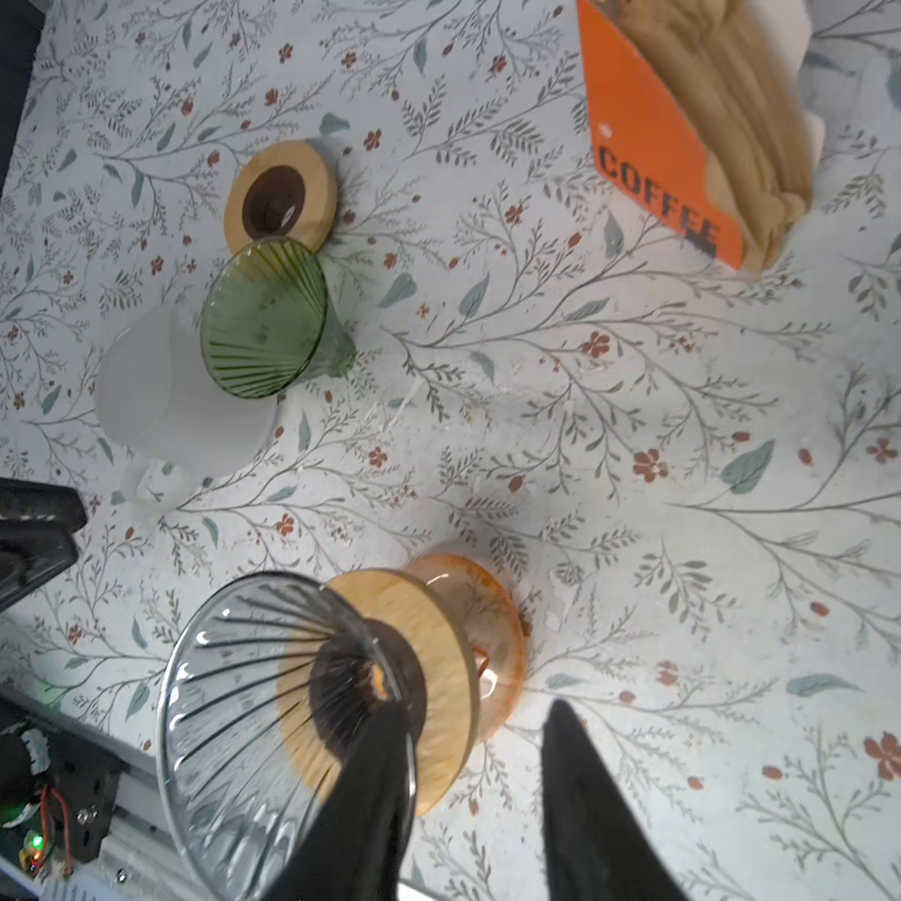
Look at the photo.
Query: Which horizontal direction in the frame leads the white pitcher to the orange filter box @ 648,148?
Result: right
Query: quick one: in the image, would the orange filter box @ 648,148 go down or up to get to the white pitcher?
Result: down
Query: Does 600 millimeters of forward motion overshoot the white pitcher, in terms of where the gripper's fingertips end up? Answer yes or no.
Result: yes
